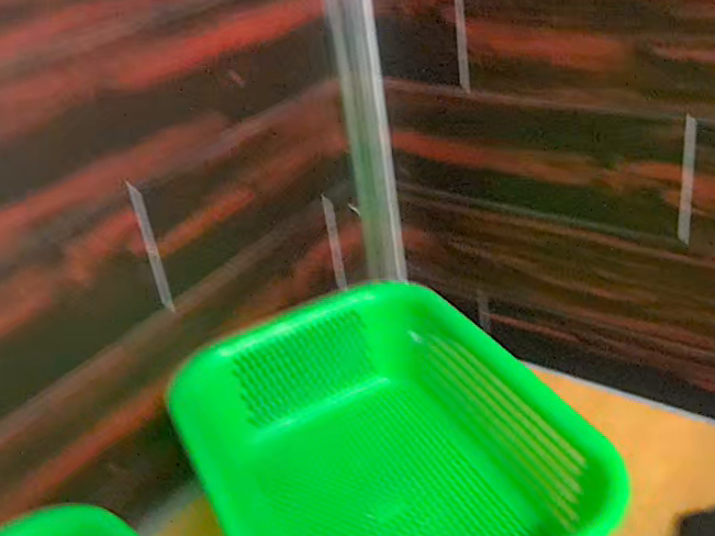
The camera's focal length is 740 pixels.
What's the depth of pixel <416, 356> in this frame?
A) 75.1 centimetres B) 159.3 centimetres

A)

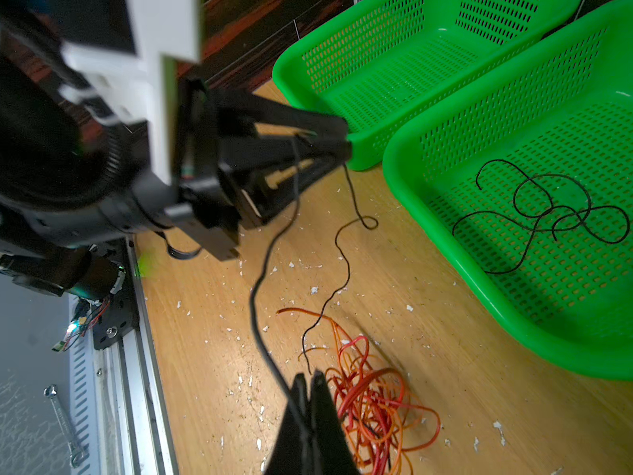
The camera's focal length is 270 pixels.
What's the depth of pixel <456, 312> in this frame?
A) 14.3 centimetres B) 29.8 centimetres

B)

